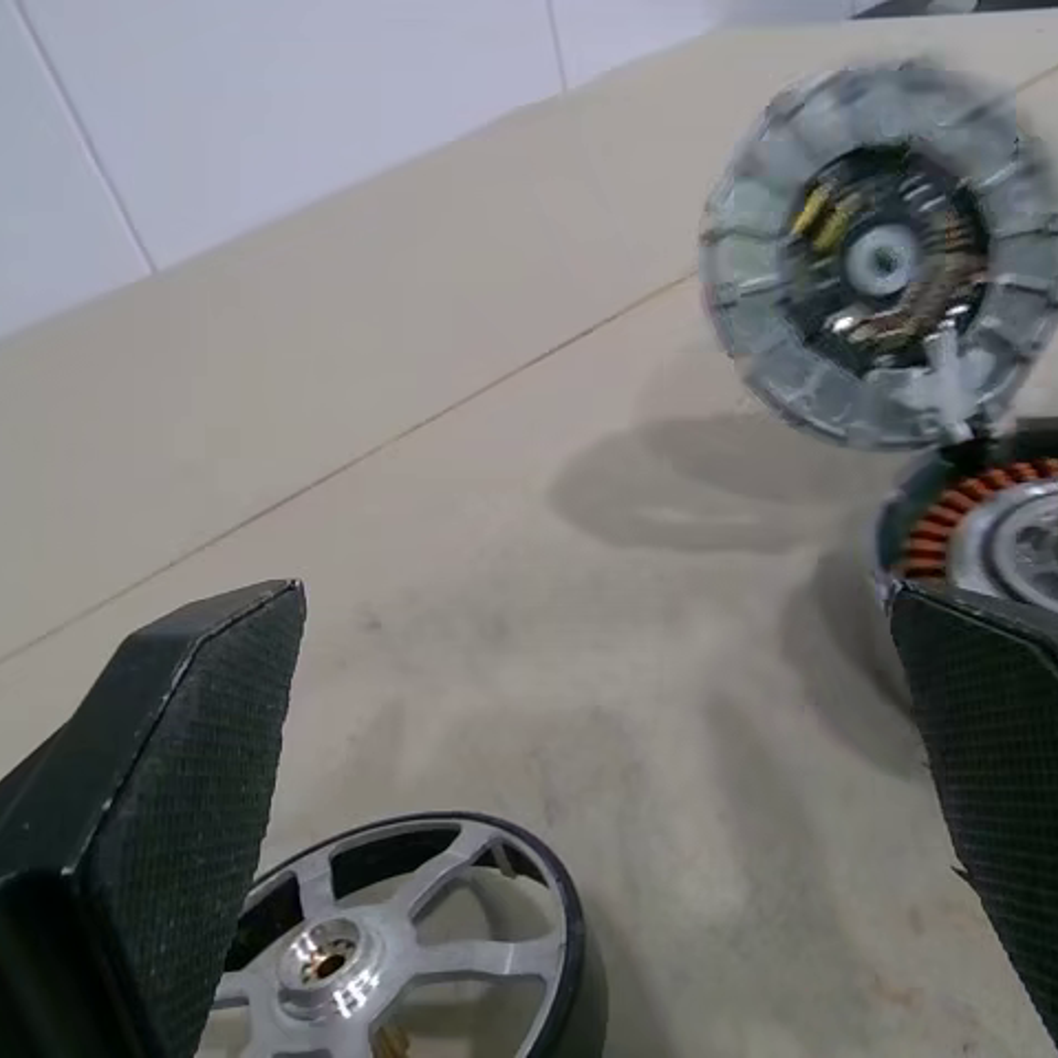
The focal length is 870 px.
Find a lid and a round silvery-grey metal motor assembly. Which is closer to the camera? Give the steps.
Lid: pixel (887, 241), depth ~ 19.2 cm
Round silvery-grey metal motor assembly: pixel (406, 920), depth ~ 14.8 cm
Comparison: 14.8 < 19.2
Closer to the camera: round silvery-grey metal motor assembly
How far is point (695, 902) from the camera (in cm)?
16.7
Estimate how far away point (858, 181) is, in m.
0.191
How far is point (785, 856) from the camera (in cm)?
17.0
